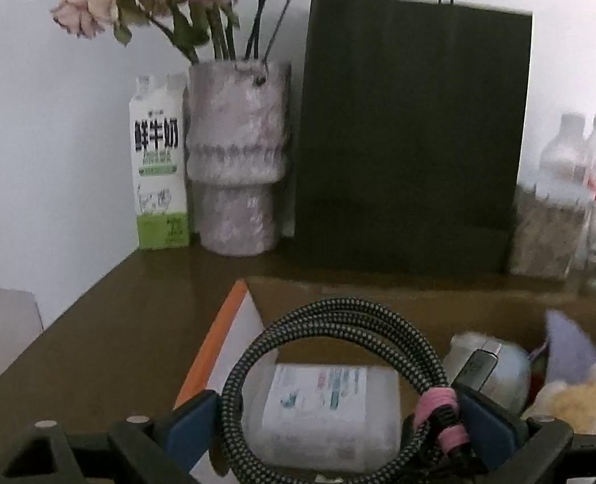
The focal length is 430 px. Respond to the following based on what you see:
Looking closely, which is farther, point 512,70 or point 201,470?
point 512,70

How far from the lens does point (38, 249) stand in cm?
72.6

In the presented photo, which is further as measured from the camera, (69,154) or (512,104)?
(69,154)

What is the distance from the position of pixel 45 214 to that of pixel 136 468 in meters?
0.774

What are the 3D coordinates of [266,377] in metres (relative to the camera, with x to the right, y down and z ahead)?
(-0.020, 0.082, 0.249)

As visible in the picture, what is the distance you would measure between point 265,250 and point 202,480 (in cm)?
39.5

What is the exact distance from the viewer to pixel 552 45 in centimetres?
47.6

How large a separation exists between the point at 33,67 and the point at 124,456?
0.779 m

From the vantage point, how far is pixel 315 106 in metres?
0.462

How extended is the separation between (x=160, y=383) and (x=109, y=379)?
47 mm

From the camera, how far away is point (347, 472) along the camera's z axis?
205mm

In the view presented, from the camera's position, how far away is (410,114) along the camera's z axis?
44.7 cm

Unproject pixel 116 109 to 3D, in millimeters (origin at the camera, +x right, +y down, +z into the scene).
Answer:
(-290, -215, 611)

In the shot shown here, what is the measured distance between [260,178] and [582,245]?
41.9 centimetres

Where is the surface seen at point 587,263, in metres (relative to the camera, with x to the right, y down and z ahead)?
(0.367, 0.018, 0.453)

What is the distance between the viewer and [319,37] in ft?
1.446

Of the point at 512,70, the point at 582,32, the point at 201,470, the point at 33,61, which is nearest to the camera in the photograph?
the point at 201,470

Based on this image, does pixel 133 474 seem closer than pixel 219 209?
Yes

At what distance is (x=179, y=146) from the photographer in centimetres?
52.5

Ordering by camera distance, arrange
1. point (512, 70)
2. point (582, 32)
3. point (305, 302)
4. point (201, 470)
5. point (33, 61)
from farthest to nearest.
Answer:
point (33, 61), point (582, 32), point (512, 70), point (305, 302), point (201, 470)

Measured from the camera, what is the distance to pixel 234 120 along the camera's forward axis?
0.471 meters

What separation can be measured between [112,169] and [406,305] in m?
0.544

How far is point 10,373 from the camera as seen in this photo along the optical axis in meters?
0.301
